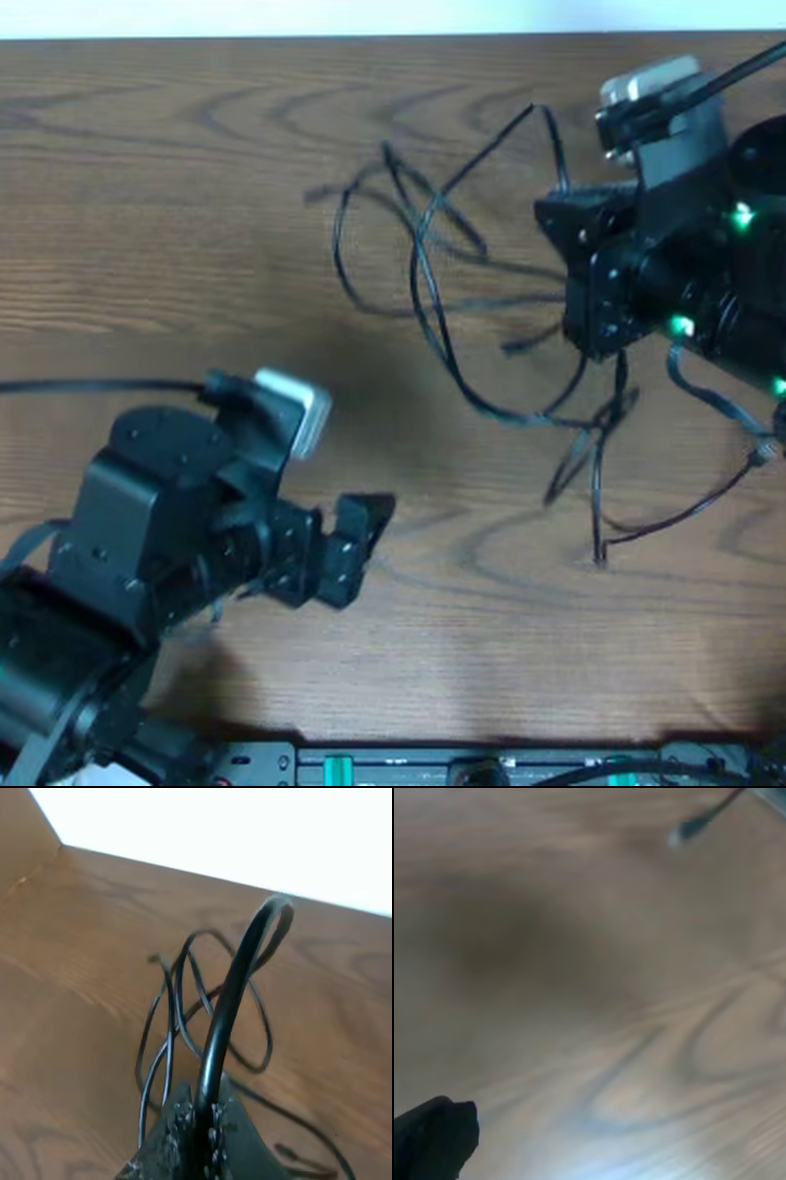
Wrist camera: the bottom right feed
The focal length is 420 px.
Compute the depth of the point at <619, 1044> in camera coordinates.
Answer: That's 35.1 cm.
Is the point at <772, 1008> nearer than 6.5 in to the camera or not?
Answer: Nope.
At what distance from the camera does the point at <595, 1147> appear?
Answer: Its depth is about 32.8 cm.
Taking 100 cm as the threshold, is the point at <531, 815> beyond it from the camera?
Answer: Nope.
